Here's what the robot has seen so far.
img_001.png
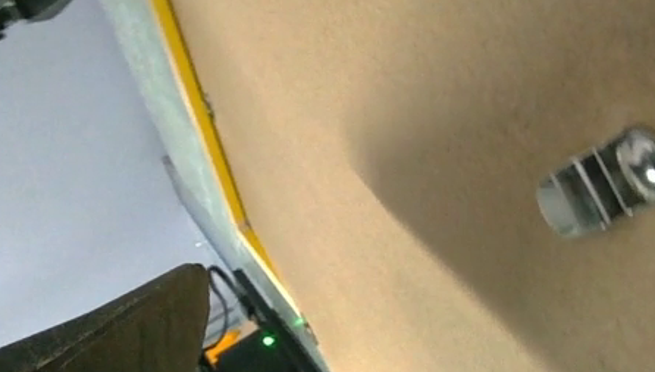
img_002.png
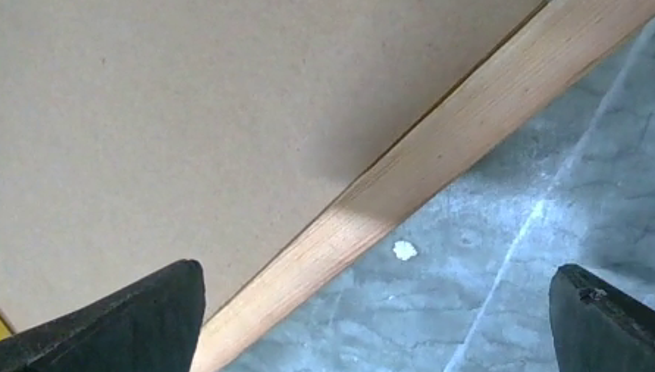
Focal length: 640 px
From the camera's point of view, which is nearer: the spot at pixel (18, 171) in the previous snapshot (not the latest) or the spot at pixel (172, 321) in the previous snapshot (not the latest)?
For the spot at pixel (18, 171) in the previous snapshot (not the latest) versus the spot at pixel (172, 321) in the previous snapshot (not the latest), closer to the camera is the spot at pixel (172, 321) in the previous snapshot (not the latest).

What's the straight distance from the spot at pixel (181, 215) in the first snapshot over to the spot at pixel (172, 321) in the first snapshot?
In the real scene, the spot at pixel (181, 215) in the first snapshot and the spot at pixel (172, 321) in the first snapshot are separated by 76.8 cm, point to point.

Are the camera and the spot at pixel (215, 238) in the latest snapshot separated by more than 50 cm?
no

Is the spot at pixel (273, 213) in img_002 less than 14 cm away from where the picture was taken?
no

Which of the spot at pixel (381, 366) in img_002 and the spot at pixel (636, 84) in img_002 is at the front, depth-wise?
The nearer to the camera, of the spot at pixel (381, 366) in img_002 and the spot at pixel (636, 84) in img_002, is the spot at pixel (636, 84) in img_002.

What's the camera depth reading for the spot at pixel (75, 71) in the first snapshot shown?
Looking through the camera, the spot at pixel (75, 71) in the first snapshot shown is about 68.7 cm away.

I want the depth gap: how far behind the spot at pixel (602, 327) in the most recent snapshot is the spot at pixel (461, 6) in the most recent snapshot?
The distance from the camera to the spot at pixel (461, 6) in the most recent snapshot exceeds that to the spot at pixel (602, 327) in the most recent snapshot by 3.8 cm.

